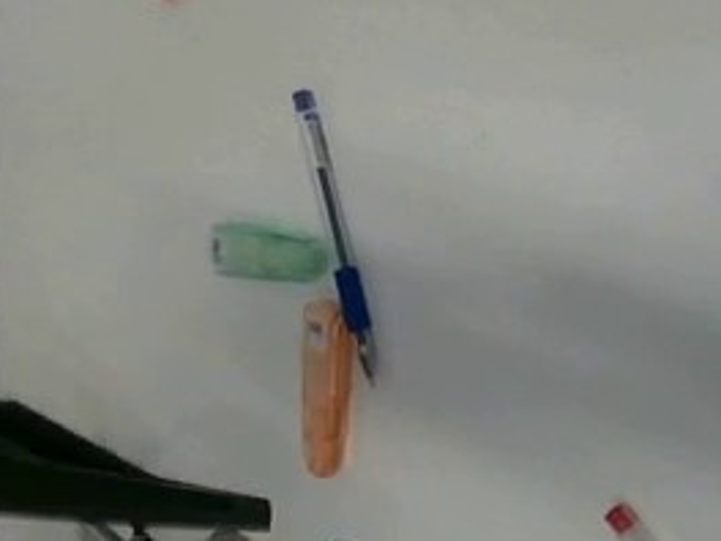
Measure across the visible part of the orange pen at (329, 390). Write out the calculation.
True span ≈ 8.5 cm
Endpoints: (329, 301), (329, 476)
Apparent span = 476 − 301 = 175 px
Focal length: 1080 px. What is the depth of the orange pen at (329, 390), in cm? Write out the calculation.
Distance from the camera = focal length × true span / apparent span = 1080 × 8.5 / 175 = 52.5 cm
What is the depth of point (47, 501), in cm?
18.5
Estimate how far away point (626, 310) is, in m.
0.366
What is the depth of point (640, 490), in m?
0.374
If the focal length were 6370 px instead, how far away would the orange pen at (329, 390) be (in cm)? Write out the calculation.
Distance from the camera = focal length × true span / apparent span = 6370 × 8.5 / 175 = 309.4 cm
